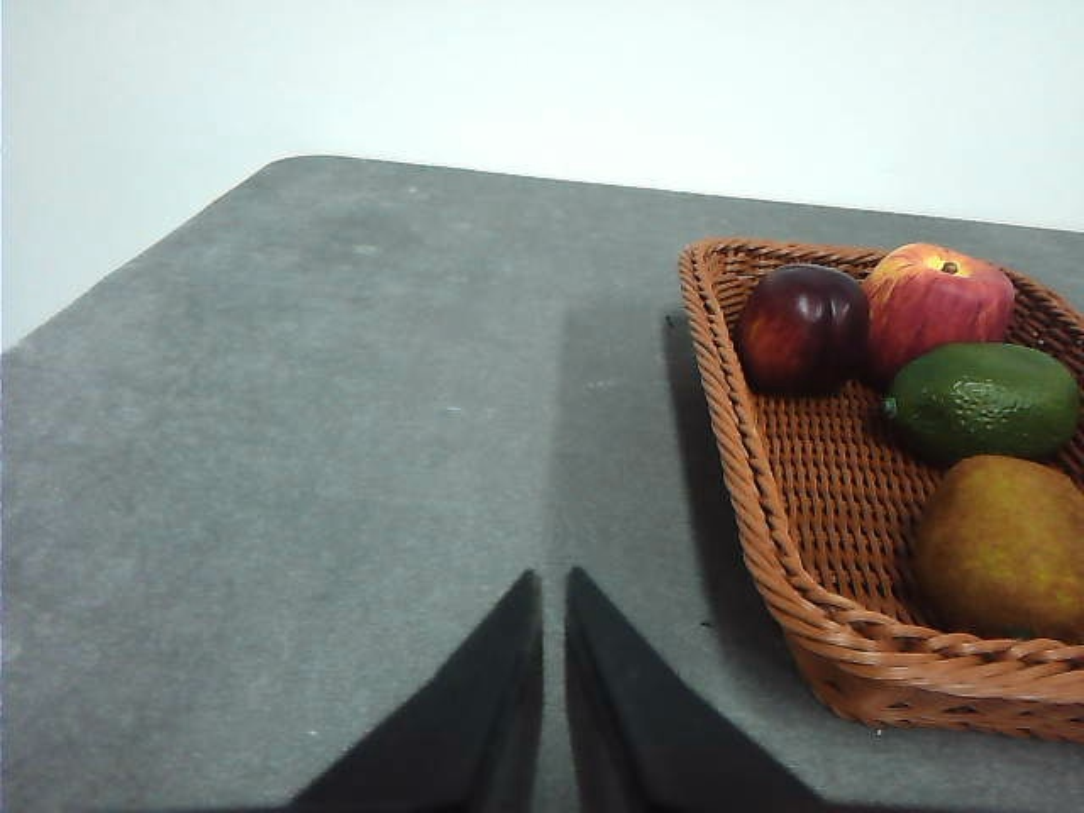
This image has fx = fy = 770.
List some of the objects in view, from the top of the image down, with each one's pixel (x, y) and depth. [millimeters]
- red apple: [923, 298], 364 mm
- red apple: [803, 327], 363 mm
- green avocado: [952, 402], 327 mm
- brown wicker basket: [827, 507], 323 mm
- brown pear: [1000, 546], 246 mm

